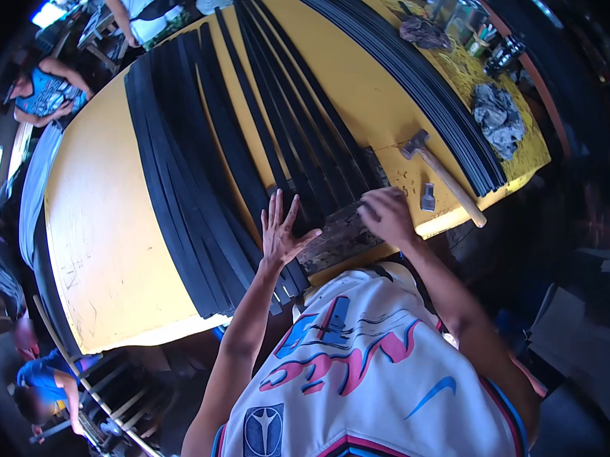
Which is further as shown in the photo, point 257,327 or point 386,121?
point 386,121

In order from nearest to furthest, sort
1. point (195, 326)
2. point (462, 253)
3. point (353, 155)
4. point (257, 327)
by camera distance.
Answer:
point (257, 327) → point (353, 155) → point (195, 326) → point (462, 253)

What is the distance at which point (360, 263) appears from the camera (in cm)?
62.1

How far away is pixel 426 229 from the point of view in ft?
1.94

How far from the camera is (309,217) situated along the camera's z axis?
0.57 m

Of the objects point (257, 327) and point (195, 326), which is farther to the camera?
point (195, 326)

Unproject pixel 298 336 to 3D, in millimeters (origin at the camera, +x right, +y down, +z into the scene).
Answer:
(-12, 179, 362)

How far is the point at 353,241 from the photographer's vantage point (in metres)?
0.59

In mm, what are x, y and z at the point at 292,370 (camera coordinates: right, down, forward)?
(-17, 172, 248)

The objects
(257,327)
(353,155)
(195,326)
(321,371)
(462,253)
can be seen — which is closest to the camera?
(321,371)

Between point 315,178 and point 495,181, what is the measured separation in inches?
21.74

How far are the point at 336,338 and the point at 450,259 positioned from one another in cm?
134.1

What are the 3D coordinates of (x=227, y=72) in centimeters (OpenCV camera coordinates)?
(-26.4, -52.7, 62.7)

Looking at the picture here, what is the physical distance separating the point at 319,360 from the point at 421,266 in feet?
0.93

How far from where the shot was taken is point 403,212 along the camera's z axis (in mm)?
437

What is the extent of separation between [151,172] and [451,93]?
3.288 feet

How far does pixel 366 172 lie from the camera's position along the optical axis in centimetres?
55.9

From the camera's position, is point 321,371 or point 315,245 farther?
point 315,245

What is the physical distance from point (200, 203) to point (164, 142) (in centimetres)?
26.0

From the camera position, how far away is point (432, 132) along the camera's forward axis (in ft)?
1.90

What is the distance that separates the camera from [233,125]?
0.62m

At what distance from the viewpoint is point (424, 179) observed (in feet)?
1.92

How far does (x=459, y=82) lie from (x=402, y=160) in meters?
0.44
